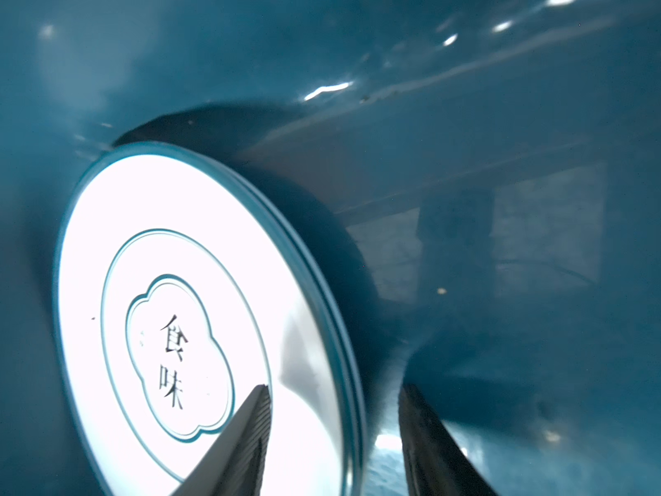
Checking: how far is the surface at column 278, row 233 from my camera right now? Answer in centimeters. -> 8.4
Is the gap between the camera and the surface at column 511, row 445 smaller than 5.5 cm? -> No
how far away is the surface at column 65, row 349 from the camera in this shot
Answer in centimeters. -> 16.3
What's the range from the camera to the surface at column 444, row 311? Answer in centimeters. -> 9.1
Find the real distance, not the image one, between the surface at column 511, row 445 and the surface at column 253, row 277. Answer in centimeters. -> 9.7
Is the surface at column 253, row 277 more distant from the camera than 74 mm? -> Yes
